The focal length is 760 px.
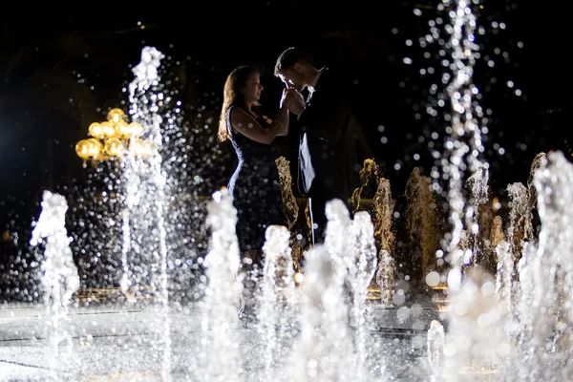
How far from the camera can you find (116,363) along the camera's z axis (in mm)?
3121

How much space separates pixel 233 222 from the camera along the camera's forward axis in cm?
403

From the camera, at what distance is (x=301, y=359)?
9.26ft

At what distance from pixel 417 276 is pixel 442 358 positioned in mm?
5787

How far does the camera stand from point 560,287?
5059mm

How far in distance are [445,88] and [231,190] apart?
15.7m

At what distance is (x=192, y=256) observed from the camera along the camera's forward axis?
10.4 meters

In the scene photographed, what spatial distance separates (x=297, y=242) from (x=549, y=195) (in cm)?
526

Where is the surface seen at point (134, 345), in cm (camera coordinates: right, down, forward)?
(-73, 74, 366)

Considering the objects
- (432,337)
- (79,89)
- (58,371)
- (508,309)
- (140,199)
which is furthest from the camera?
(79,89)

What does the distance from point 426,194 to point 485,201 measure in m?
2.86

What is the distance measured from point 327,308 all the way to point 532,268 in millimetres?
2808

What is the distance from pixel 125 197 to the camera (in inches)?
660

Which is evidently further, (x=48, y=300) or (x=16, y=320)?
(x=48, y=300)

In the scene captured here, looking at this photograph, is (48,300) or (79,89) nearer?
(48,300)

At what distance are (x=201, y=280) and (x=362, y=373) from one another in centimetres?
462

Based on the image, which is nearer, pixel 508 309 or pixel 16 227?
pixel 508 309

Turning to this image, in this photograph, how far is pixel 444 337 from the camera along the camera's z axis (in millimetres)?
3461

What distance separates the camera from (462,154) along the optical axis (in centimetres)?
2072

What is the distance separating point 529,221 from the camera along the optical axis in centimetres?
970

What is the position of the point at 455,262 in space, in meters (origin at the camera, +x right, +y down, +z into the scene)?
(2.27, 0.96, 10.20)

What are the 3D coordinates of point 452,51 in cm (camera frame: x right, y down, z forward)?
(416, -351, 1905)

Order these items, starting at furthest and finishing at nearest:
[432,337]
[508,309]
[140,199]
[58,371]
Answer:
[140,199] → [508,309] → [432,337] → [58,371]
